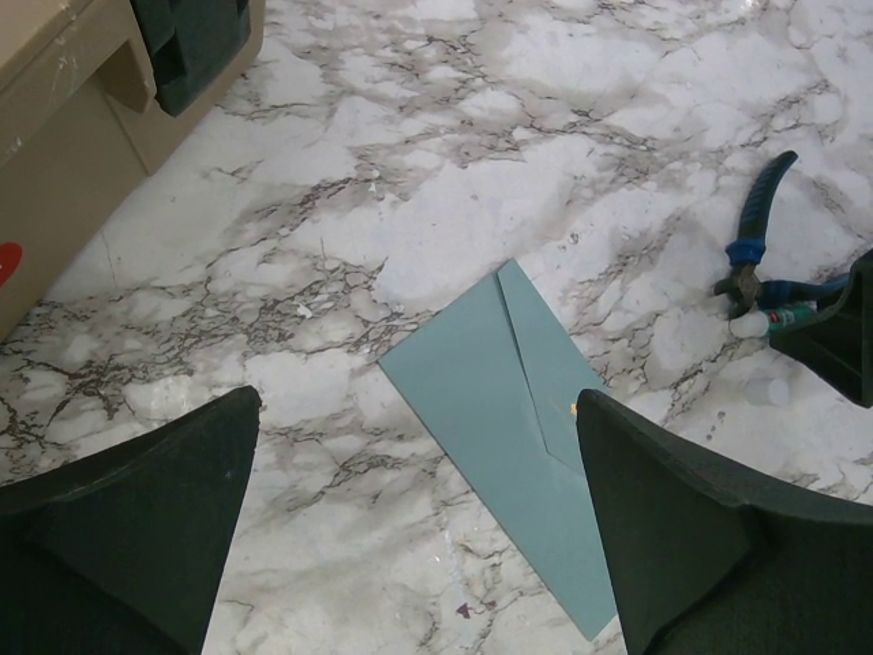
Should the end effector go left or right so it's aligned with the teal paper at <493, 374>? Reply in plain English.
The lateral correction needed for the teal paper at <493, 374> is to the right.
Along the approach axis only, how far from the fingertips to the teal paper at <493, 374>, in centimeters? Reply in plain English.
Only counting the approach direction, the teal paper at <493, 374> is forward of the fingertip plane by 11.2 centimeters.
